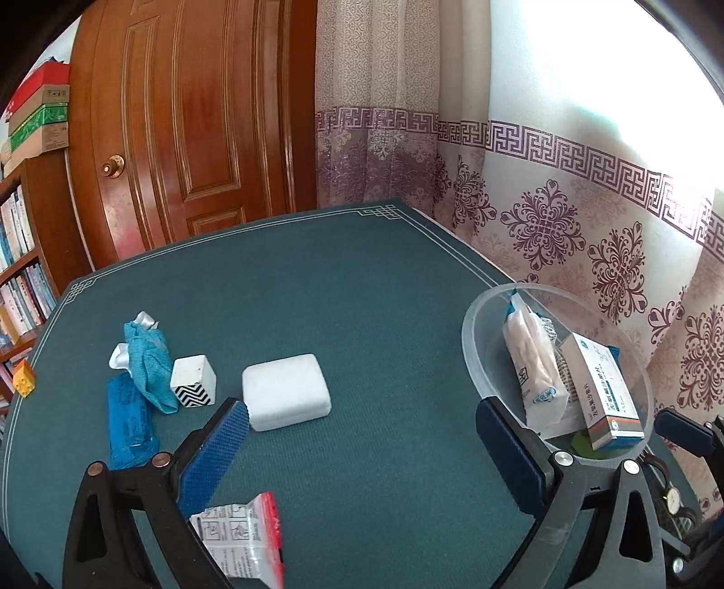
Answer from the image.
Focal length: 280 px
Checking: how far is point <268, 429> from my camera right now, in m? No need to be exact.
0.18m
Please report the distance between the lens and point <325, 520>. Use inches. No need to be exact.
5in
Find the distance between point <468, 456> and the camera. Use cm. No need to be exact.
17cm
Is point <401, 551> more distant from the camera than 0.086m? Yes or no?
Yes
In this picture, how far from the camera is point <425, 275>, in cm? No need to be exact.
35cm
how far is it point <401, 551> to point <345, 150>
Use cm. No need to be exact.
58cm
